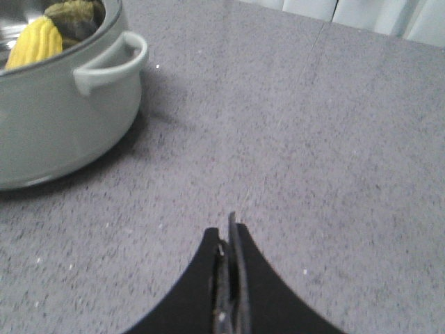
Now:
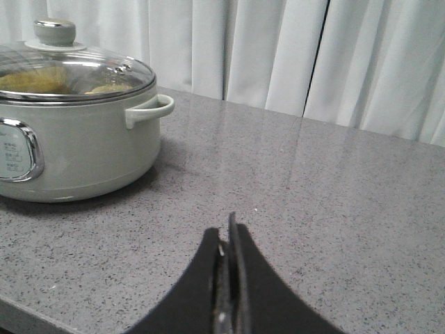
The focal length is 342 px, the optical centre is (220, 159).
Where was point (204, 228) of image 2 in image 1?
[199, 218]
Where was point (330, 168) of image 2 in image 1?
[363, 108]
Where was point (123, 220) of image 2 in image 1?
[97, 207]
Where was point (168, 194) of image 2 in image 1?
[155, 163]
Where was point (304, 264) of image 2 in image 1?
[324, 266]
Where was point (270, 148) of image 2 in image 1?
[288, 78]
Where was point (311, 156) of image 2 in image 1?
[339, 89]
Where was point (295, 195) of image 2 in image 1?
[317, 155]
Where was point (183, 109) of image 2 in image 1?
[177, 17]
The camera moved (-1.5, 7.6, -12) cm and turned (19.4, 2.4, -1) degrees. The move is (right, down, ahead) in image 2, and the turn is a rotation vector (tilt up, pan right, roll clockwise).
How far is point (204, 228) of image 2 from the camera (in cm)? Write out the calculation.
In image 1: (199, 218)
Lens distortion: small
Corrected for the turn = (199, 218) rotated by (-19.4, -2.4, 1) degrees = (179, 350)
Disparity in y = 350 − 228 = 122 px
Pixels from centre = 350 − 159 = 191 px
Depth = (focal length × move down − pixels from centre × move ahead) ÷ disparity = (342 × 7.6 − 191 × (-12)) ÷ 122 = (2599.2 − (-2292)) ÷ 122 = 4891.2 ÷ 122 = 40.1 cm
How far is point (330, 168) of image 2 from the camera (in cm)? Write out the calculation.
In image 1: (363, 108)
Lens distortion: small
Corrected for the turn = (363, 108) rotated by (-19.4, -2.4, 1) degrees = (347, 227)
Disparity in y = 227 − 168 = 59 px
Pixels from centre = 227 − 159 = 68 px
Depth = (focal length × move down − pixels from centre × move ahead) ÷ disparity = (342 × 7.6 − 68 × (-12)) ÷ 59 = (2599.2 − (-816)) ÷ 59 = 3415.2 ÷ 59 = 57.9 cm
